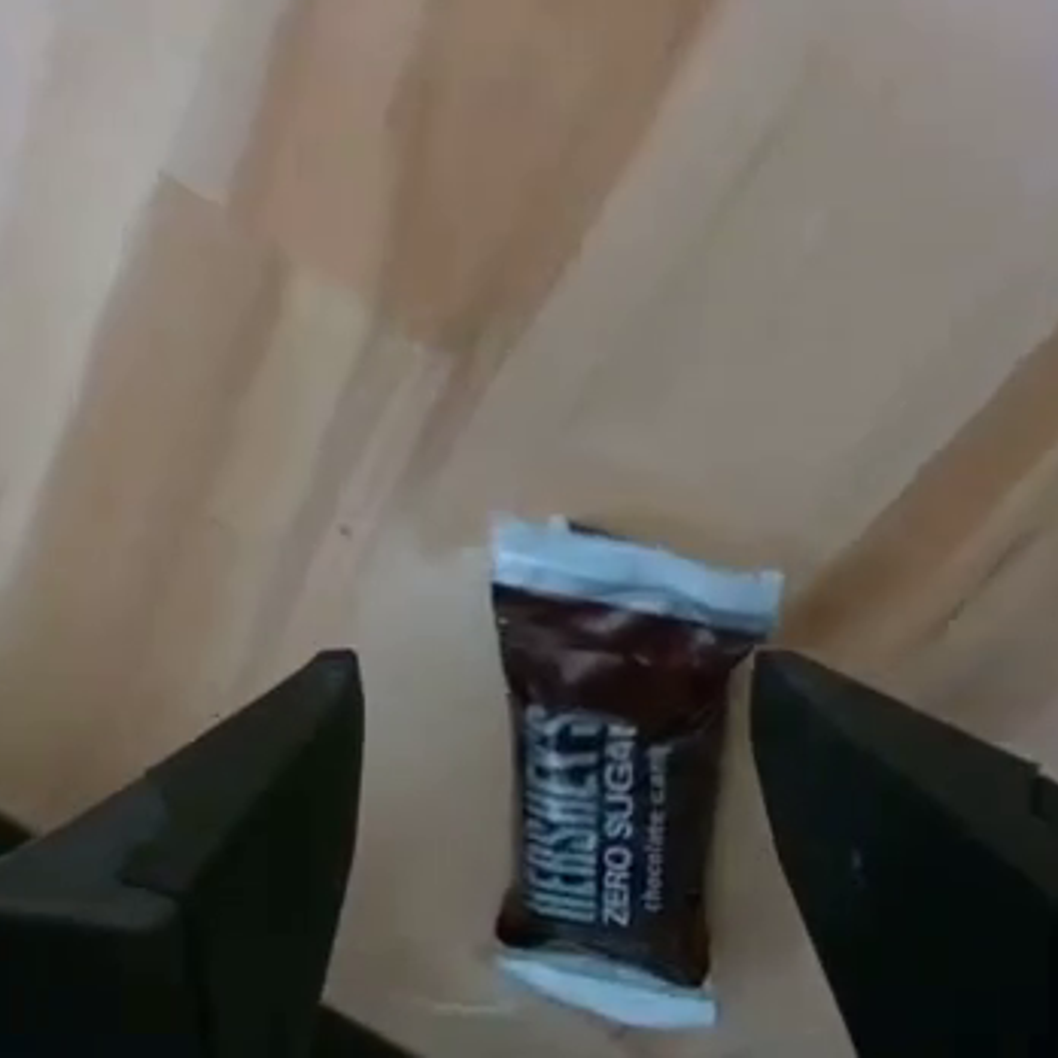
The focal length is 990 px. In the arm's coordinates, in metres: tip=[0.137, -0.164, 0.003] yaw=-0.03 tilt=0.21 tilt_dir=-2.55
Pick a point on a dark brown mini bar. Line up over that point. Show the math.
Dark brown mini bar: at (600, 810)
Where the gripper would land: (565, 669)
Gap right in the image ≈ 0.005 m
Gap up in the image ≈ -0.021 m
Image right, in the arm's axes = (cos(yaw), sin(yaw)) = (cos(-0.03), sin(-0.03)) = (1.000, -0.030)
Image up, in the arm's axes = (-sin(yaw), cos(yaw)) = (0.030, 1.000)
Move = gap right × image right + gap up × image up = 0.005 × (1.000, -0.030) + (-0.021) × (0.030, 1.000) = (0.004, -0.021) m
New position = tip + move = (0.137, -0.164) + (0.004, -0.021) = (0.141, -0.185) m
Length of the move = √(0.004² + (-0.021)²) = 0.021 m
Lined up before the move (within 0.02 m)? 0.021 ≥ 0.02, so no
